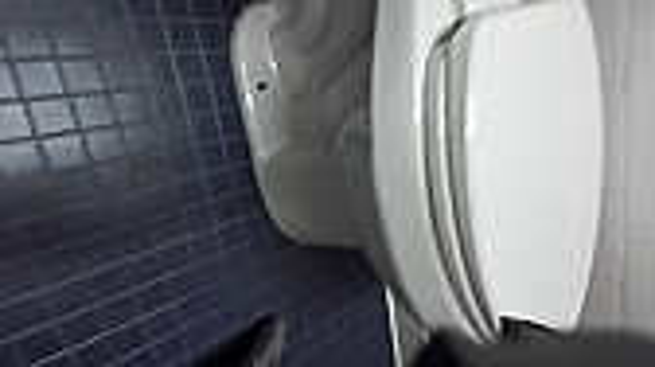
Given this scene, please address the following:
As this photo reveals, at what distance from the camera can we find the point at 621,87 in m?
0.498

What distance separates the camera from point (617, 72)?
49.9 cm

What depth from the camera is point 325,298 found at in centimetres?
82.4

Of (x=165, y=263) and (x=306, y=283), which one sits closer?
(x=165, y=263)

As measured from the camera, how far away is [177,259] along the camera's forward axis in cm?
60.7

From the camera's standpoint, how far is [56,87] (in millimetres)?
487

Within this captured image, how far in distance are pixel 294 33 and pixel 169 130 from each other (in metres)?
0.270

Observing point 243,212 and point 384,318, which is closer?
point 243,212

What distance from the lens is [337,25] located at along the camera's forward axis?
547mm

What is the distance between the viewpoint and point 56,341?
1.672 ft

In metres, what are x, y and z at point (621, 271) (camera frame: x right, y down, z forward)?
(0.450, 0.117, 0.523)

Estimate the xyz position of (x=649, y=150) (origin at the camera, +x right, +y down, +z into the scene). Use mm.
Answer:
(456, -60, 485)

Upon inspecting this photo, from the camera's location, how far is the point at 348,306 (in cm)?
87.5

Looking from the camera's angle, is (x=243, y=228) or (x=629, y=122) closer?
(x=629, y=122)

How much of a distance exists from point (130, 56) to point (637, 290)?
84.1 centimetres

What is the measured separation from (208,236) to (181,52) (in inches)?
12.55

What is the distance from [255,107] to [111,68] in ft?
0.741

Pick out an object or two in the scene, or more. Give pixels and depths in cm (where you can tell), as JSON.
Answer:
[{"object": "closed lid", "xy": [532, 162]}, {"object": "floor", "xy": [95, 146], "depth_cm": 52.1}]
